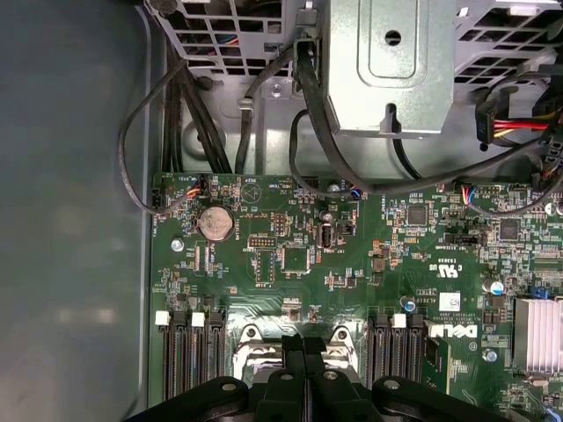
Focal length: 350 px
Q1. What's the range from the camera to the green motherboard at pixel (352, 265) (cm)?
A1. approx. 21.4 cm

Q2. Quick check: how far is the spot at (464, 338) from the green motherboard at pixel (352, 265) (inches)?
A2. approx. 3.3 in

